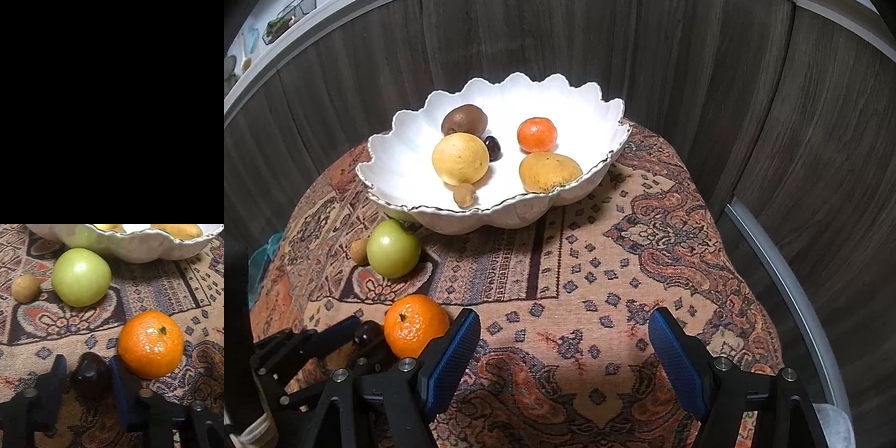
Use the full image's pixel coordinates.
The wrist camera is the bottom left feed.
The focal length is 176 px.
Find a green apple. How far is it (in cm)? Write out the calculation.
Position in the image: (80, 277)
Edge pixels: (61, 254), (99, 300)
Size in pixels = sqrt((99 - 61)**2 + (300 - 254)**2) = 60 px
Real size ~ 4.7 cm
Depth = focal length * real size / size in pixels = 176 * 4.7 / 60 = 13.8 cm
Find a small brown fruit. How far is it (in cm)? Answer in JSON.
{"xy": [25, 288], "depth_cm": 14.1}
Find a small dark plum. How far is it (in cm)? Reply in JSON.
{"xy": [91, 374], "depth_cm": 10.3}
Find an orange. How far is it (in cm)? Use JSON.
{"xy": [151, 343], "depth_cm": 9.9}
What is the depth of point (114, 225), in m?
0.183
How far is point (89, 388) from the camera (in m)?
0.104
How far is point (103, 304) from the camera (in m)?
0.155
